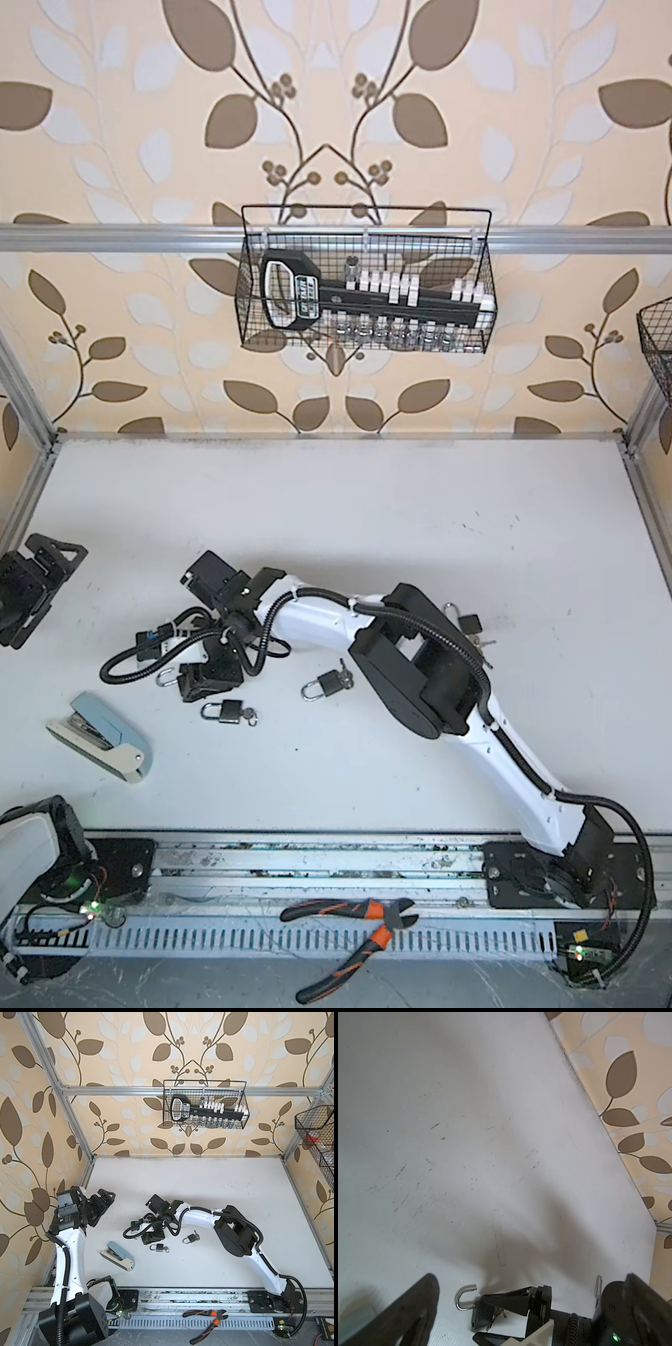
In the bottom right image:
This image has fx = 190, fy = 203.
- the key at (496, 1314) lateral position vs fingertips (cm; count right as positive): -5.4
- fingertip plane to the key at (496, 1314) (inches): 4.5
